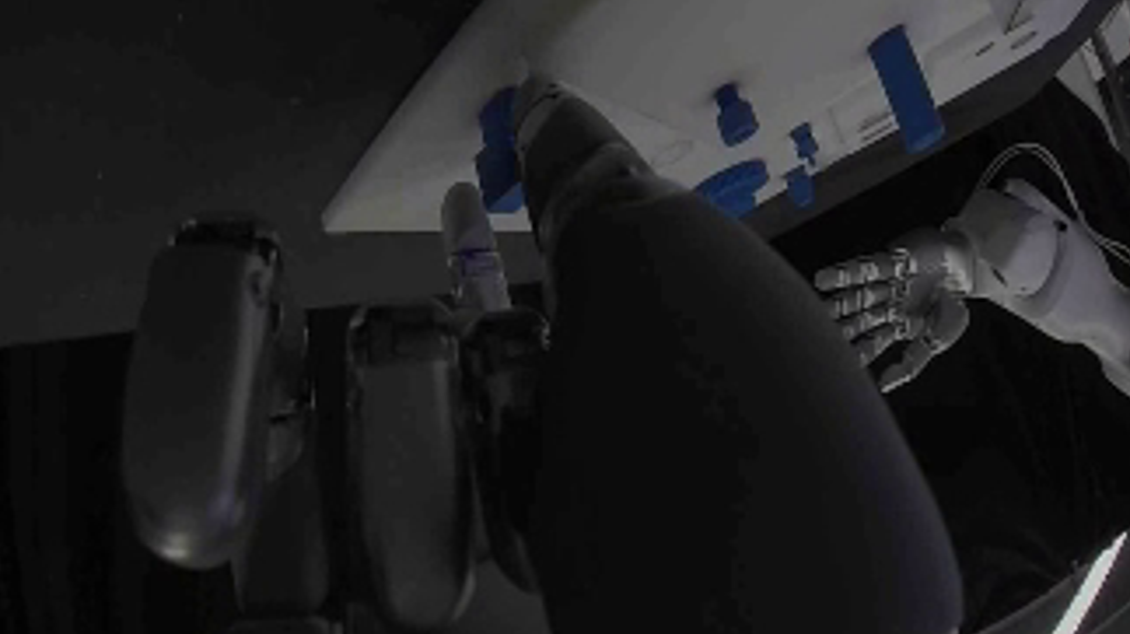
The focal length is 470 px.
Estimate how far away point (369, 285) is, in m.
0.250
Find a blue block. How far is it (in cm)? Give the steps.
Location: (904, 82)
Edge pixels: (885, 35), (929, 146)
Size in the image = √((929 − 885)² + (146 − 35)²) = 119 px
Real size ≈ 3.8 cm
Depth = focal length × real size / size in the image = 470 × 3.8 / 119 = 15.0 cm
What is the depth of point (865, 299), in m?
0.456
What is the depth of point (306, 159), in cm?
13.4
